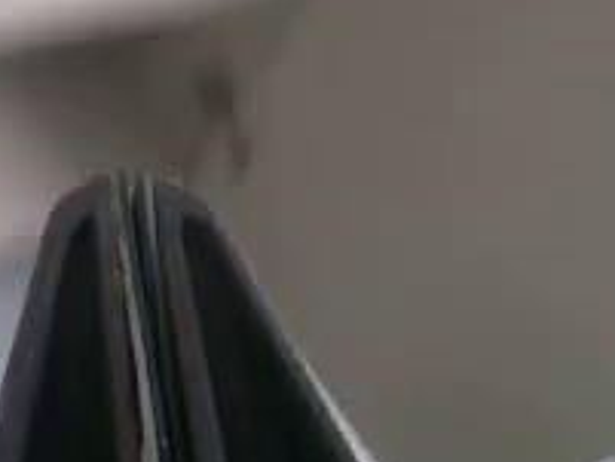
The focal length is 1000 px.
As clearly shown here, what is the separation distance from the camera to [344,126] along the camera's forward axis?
2.540 feet

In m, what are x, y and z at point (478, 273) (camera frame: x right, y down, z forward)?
(0.115, 0.031, 0.753)

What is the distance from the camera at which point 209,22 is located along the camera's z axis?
2.723ft

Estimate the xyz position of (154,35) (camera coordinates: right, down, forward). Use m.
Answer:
(-0.138, -0.175, 0.887)

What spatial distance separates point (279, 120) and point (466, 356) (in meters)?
0.229

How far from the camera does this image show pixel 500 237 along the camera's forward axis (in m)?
0.729

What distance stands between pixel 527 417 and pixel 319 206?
0.219 m

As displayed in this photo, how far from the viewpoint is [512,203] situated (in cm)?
71.1

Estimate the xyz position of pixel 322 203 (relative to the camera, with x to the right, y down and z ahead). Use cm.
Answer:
(0.7, -2.1, 81.4)

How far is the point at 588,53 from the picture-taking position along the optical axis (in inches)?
25.16

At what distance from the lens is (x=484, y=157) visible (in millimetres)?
710

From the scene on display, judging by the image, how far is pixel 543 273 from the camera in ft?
2.364

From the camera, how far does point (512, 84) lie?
0.676 m

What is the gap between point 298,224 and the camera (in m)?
0.840
